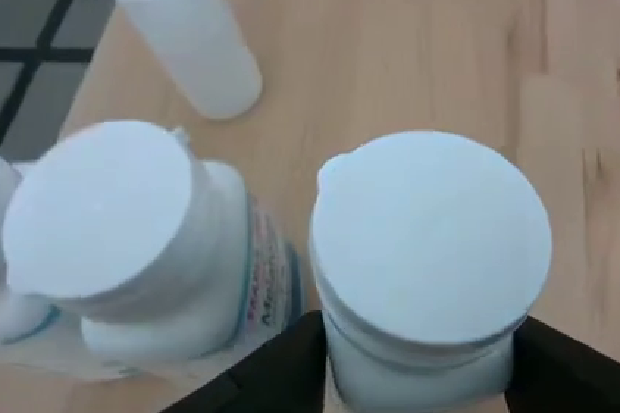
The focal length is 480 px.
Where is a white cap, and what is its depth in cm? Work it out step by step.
Pixel: (106, 224)
Endpoints: (80, 312), (146, 123)
Apparent size = √((146 - 80)² + (312 - 123)²) = 200 px
Physical size ≈ 3.9 cm
Distance = focal length × physical size / apparent size = 480 × 3.9 / 200 = 9.4 cm
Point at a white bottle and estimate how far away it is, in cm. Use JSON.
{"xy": [143, 243], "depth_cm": 8.5}
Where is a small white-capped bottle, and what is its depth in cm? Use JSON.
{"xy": [429, 243], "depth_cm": 7.7}
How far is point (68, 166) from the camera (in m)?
0.095
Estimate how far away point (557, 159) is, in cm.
33.4
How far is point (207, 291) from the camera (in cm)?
10.0
